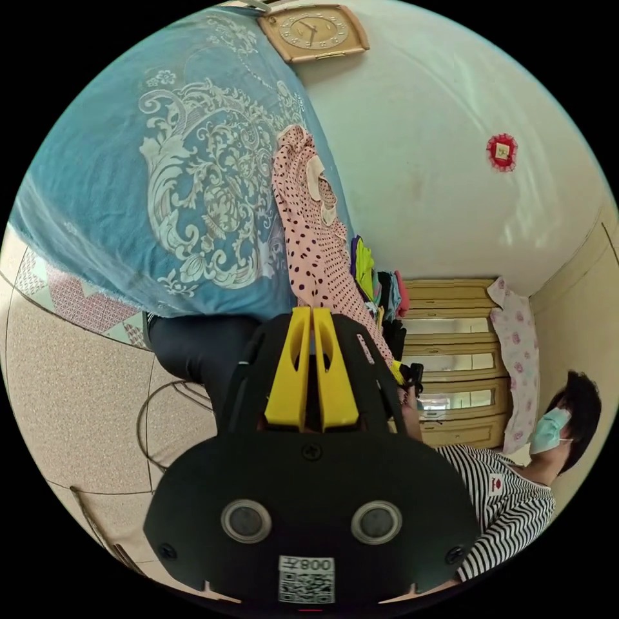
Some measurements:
Input: What's the distance from my viewpoint to the spot at pixel [395, 245] in metres? No need to be exact. Just the number.
Output: 1.6
Input: What's the distance from my viewpoint to the spot at pixel [396, 249] in metres? No need to be exact. Just the number.
Output: 1.7
Input: What's the distance from my viewpoint to the spot at pixel [370, 268] in metres? No need to be exact. Just the number.
Output: 1.5
